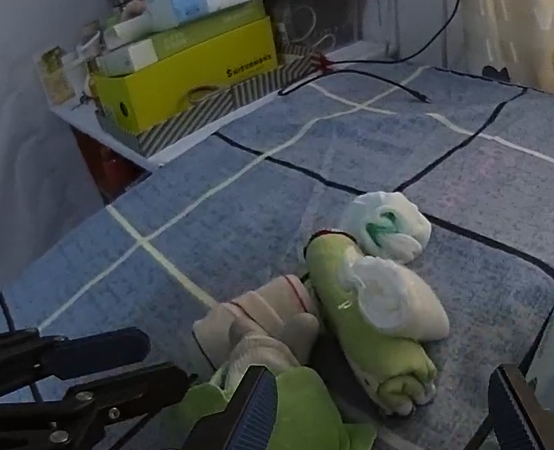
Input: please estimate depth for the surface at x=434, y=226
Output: 12.5 in
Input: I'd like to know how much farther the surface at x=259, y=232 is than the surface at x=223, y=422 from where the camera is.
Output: 10.9 in
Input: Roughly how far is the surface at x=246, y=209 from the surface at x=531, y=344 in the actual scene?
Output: 10.5 in
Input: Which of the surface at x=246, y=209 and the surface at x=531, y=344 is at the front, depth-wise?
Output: the surface at x=531, y=344
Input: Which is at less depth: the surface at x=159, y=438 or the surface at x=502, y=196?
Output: the surface at x=159, y=438
